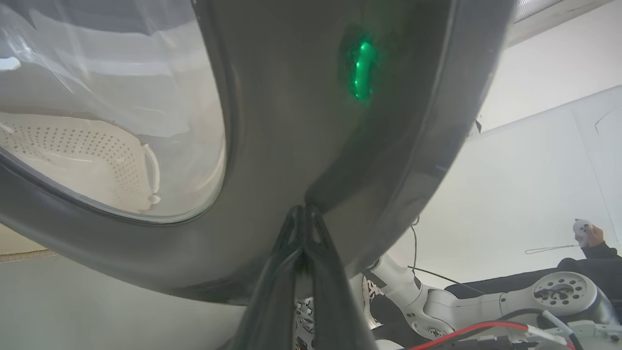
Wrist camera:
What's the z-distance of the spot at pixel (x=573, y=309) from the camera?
About 29.9 centimetres from the camera.
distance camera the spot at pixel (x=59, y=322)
Roughly 38.7 centimetres.
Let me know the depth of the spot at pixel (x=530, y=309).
Around 33.3 centimetres.
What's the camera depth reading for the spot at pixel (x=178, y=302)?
Close to 55.0 centimetres.
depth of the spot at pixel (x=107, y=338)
The camera is 43.2 centimetres from the spot at pixel (x=107, y=338).
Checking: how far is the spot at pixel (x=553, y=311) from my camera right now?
Depth: 31.3 centimetres.
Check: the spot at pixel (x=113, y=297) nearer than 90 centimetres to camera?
yes
